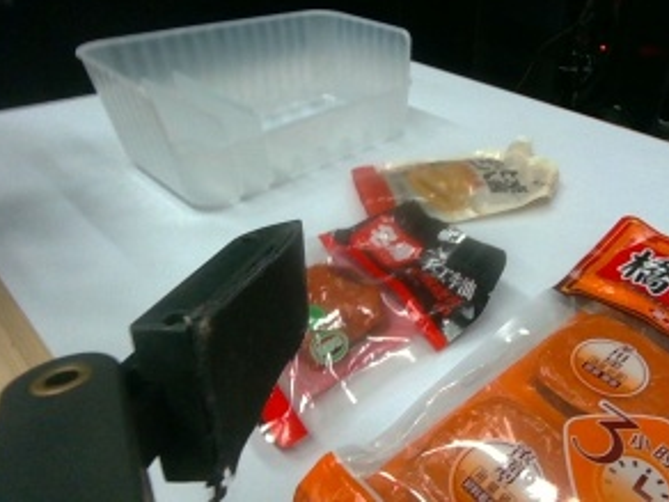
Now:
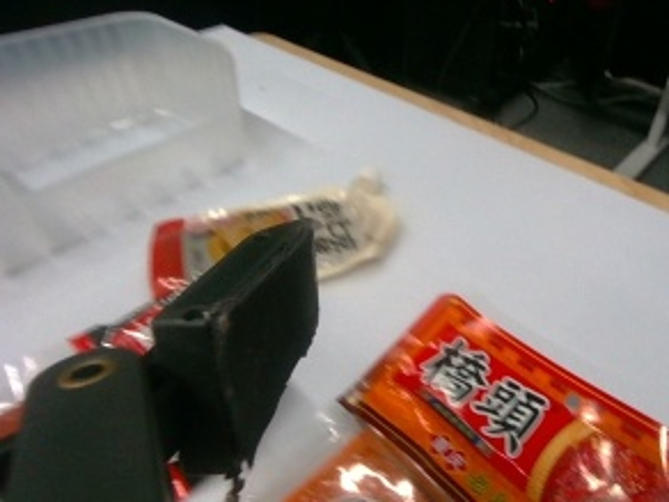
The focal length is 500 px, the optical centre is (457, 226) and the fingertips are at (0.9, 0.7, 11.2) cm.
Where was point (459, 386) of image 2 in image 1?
[655, 282]
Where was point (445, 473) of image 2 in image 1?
out of view
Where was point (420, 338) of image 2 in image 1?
[612, 248]
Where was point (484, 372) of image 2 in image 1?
out of view
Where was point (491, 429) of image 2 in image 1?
out of view
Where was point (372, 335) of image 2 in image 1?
[559, 252]
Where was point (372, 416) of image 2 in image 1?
[592, 296]
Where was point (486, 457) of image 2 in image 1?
out of view
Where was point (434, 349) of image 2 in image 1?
[626, 256]
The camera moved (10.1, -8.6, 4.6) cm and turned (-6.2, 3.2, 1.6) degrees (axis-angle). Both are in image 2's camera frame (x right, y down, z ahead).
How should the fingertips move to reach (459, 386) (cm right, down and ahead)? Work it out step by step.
Match in image 1: (655, 282)
Lens distortion: small
With the camera's turn undone = (655, 282) rotated by (6.2, -3.2, -1.6) degrees = (623, 222)
Disparity in x = 623 - 459 = 164 px
Pixels from centre = 623 - 457 = 166 px
Depth = (focal length × move right - pixels from centre × move ahead) / disparity = (500 × 10.1 - 166 × 4.6) / 164 = (5050 - 763.6) / 164 = 4286.4 / 164 = 26.1 cm
Right of the camera = (x - centre x) × depth / focal length = (459 - 457) × 26.1 / 500 = 0.1 cm
Down from the camera = (y - centre y) × depth / focal length = (386 - 226) × 26.1 / 500 = 8.4 cm
From the fingertips = (right, down, depth) - fingertips = (0.1, 8.4, 26.1) - (0.9, 0.7, 11.2) = (-0.8, 7.7, 14.9) cm
Would closing now pinch that exact spot? no
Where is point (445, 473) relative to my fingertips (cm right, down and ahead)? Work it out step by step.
Match in image 1: out of view, so can't triangulate
Depth ≈ 21.9 cm
Right of the camera = (x - centre x) × depth / focal length = (445 - 457) × 21.9 / 500 = -0.5 cm
Down from the camera = (y - centre y) × depth / focal length = (473 - 226) × 21.9 / 500 = 10.8 cm
From the fingertips = (right, down, depth) - fingertips = (-0.5, 10.8, 21.9) - (0.9, 0.7, 11.2) = (-1.4, 10.1, 10.7) cm
Would closing now pinch that exact spot? no
